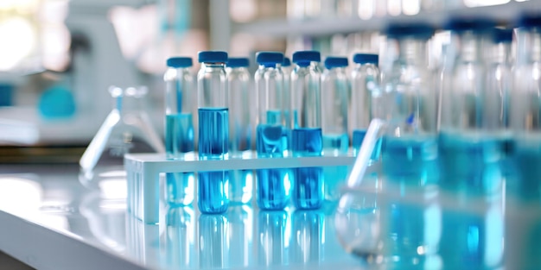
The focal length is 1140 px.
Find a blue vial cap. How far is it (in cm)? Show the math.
Location: (470, 24)
Edges: (444, 25), (495, 24)
Size in the image = sqrt((495 - 444)^2 + (25 - 24)^2) = 51 px
Real size ≈ 2.3 cm
Depth = focal length * real size / size in the image = 1140 * 2.3 / 51 = 51.4 cm
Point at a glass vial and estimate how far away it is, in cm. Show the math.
Location: (213, 130)
Edges: (213, 51), (214, 213)
Size in the image = sqrt((214 - 213)^2 + (213 - 51)^2) = 162 px
Real size ≈ 10.1 cm
Depth = focal length * real size / size in the image = 1140 * 10.1 / 162 = 71.1 cm
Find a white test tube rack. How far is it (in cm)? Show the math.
Location: (159, 164)
Edges: (128, 185), (354, 157)
Size in the image = sqrt((354 - 128)^2 + (185 - 157)^2) = 228 px
Real size ≈ 13.9 cm
Depth = focal length * real size / size in the image = 1140 * 13.9 / 228 = 69.5 cm
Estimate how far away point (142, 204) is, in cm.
69.3
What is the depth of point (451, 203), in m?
0.501
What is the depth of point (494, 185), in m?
0.502
